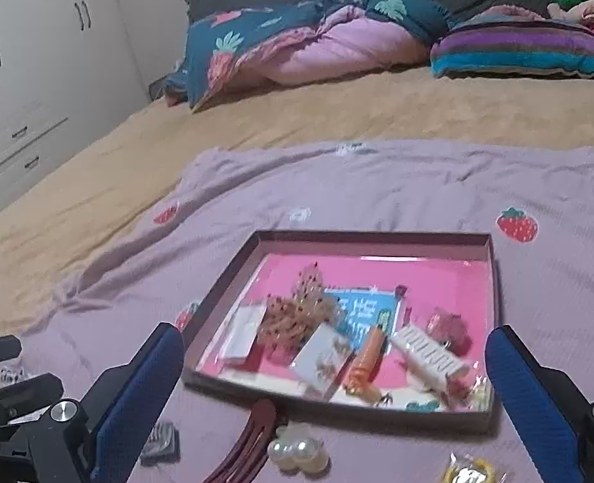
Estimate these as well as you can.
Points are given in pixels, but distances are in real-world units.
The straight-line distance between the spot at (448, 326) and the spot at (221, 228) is 38.2cm.
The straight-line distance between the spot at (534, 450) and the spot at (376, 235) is 40.0cm.
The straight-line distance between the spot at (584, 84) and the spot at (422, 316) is 97.4cm.
